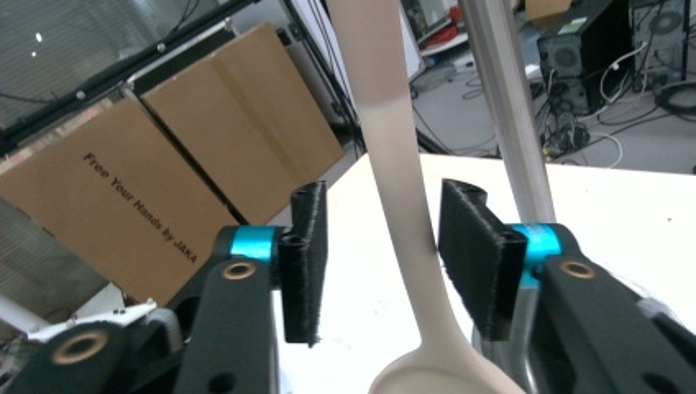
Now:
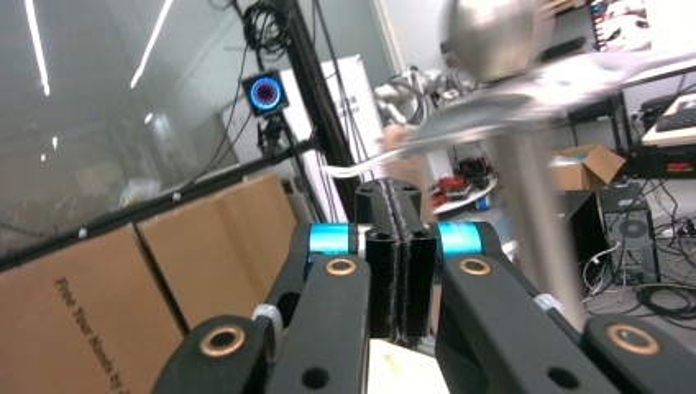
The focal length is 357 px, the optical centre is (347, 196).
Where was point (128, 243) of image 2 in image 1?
[138, 115]
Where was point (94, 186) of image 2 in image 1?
[88, 65]
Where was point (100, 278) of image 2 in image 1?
[123, 150]
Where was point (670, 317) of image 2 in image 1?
[686, 114]
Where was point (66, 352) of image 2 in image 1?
[117, 215]
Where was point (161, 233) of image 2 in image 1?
[166, 100]
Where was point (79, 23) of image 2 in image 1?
out of view
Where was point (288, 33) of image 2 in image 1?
out of view
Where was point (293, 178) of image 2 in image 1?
[287, 25]
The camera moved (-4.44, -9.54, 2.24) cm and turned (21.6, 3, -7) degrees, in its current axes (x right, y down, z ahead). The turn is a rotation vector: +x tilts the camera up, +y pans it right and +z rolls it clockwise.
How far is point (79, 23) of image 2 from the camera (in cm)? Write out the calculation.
Same point in image 1: out of view, so can't triangulate
Depth ≈ 228.5 cm
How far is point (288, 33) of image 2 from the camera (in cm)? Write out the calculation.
Same point in image 1: out of view, so can't triangulate
Depth ≈ 125.6 cm
